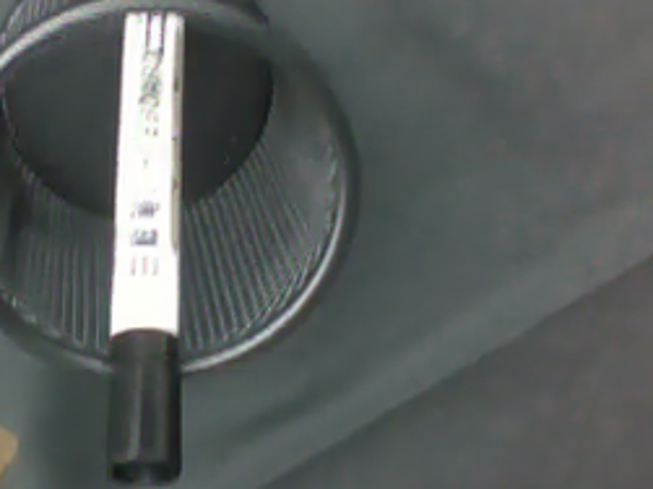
The range from the camera to the spot at (383, 456) is 15.2 inches.
Of the spot at (516, 6) and the spot at (610, 487), the one in front from the camera's view is the spot at (516, 6).
The camera's distance to the spot at (110, 133) comes out to 12.9 inches.
Straight-line distance, the spot at (206, 120) to the spot at (516, 6): 3.7 inches.
The spot at (206, 120) is at a depth of 13.0 inches.
The spot at (383, 456) and the spot at (24, 97) are 6.4 inches apart.
